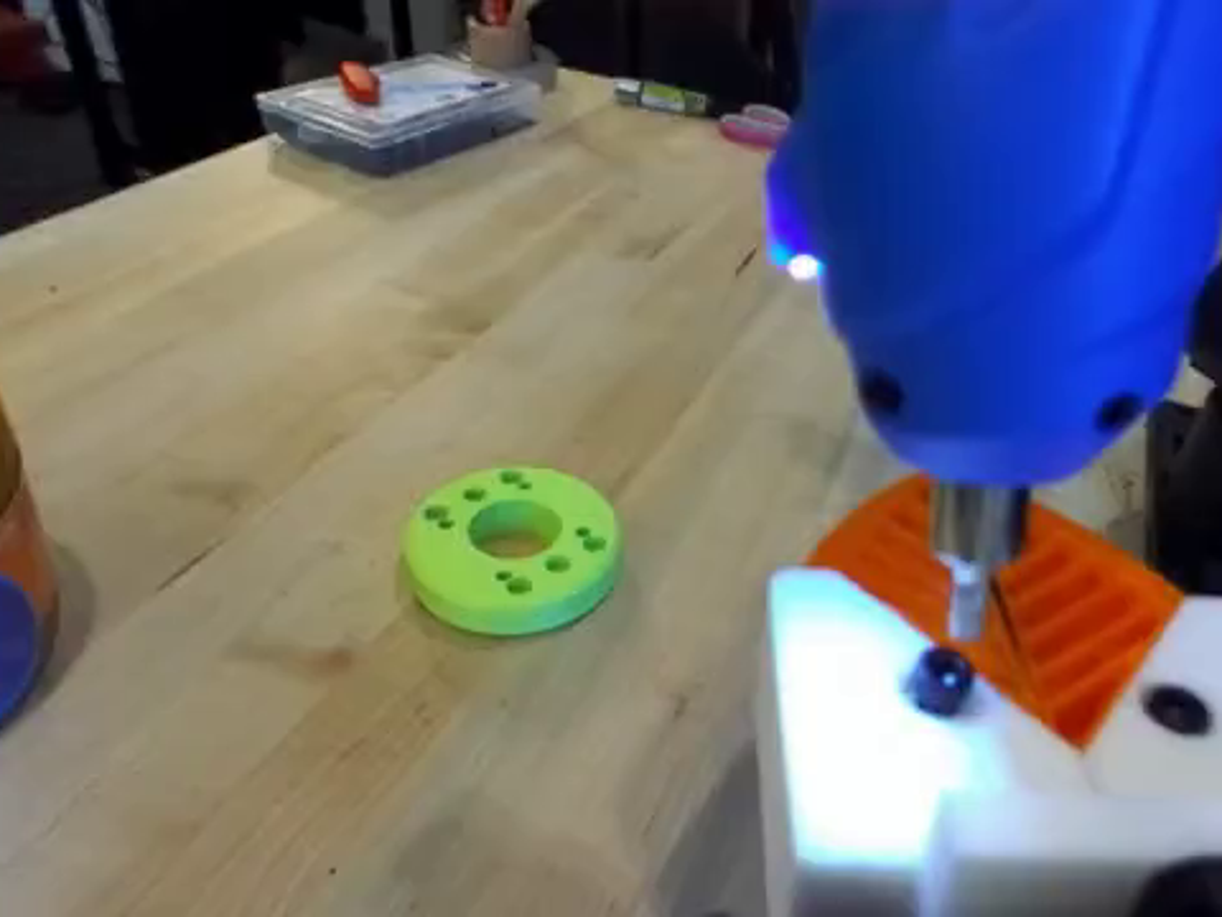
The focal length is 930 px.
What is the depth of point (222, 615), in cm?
36.1
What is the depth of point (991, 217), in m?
0.091
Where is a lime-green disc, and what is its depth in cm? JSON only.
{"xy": [512, 538], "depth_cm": 40.4}
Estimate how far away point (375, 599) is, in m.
0.376
